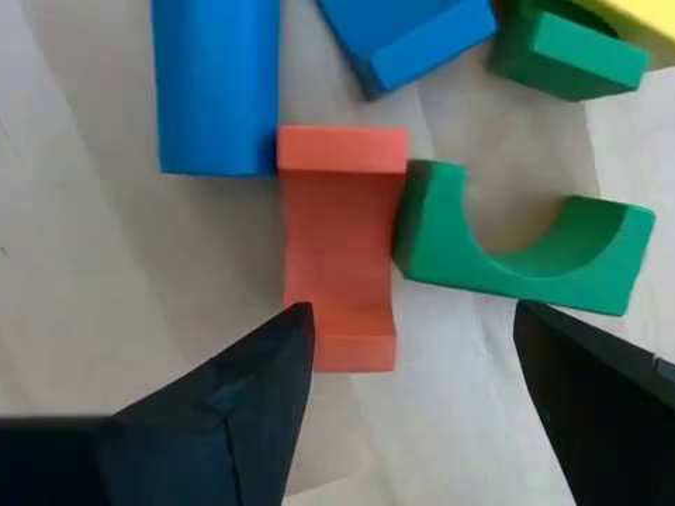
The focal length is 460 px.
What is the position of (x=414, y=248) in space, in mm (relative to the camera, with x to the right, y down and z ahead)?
(18, -1, 107)

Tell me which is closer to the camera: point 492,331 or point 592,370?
point 592,370

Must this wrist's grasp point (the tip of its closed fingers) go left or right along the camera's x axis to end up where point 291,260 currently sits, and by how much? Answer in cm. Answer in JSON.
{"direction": "left", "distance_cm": 3.0}

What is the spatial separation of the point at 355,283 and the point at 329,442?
6.2 centimetres

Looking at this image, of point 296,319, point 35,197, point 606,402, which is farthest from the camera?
point 35,197

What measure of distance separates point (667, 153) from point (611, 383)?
0.344ft

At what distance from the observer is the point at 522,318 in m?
0.101

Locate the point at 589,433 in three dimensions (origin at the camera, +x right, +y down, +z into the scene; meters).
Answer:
(0.043, 0.031, 0.074)

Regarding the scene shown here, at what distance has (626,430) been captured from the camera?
2.53 inches

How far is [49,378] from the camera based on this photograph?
0.142 m

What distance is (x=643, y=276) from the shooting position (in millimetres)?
144

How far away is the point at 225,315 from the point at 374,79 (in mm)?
81

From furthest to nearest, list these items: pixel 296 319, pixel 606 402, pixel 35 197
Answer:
pixel 35 197, pixel 296 319, pixel 606 402

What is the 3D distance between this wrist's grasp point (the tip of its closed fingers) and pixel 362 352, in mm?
14

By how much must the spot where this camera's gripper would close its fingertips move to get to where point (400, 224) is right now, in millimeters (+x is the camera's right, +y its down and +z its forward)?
(-1, -26, 11)

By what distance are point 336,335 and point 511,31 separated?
0.286 ft

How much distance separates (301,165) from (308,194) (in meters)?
0.013

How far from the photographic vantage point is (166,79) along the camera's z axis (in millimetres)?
105

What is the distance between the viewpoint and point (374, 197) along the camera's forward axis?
117 millimetres

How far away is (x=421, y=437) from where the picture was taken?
0.500ft

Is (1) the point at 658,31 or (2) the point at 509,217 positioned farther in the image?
(2) the point at 509,217

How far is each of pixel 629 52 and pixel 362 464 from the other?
0.466ft

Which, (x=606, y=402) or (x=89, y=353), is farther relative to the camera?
(x=89, y=353)

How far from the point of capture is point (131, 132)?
128 mm

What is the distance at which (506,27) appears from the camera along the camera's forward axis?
4.48 inches

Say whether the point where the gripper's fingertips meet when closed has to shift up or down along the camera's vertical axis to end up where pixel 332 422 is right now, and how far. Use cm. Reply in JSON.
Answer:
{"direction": "down", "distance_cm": 3.7}

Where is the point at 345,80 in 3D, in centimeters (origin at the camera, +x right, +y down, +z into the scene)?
(0.2, -4.8, 12.8)
